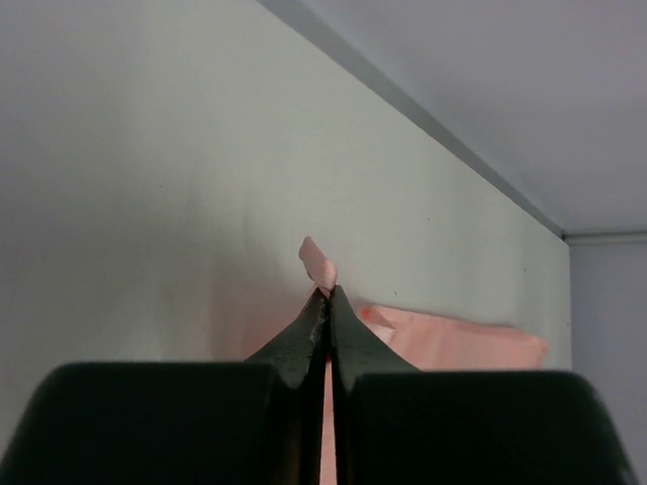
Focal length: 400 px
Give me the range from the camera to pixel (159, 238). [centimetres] 14.5 centimetres
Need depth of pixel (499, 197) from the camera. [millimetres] 436 millimetres
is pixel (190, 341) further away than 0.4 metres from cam no
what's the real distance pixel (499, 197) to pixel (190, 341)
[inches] 15.1 inches
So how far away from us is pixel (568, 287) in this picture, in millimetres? 694 millimetres
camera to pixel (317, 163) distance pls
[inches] 8.4 inches
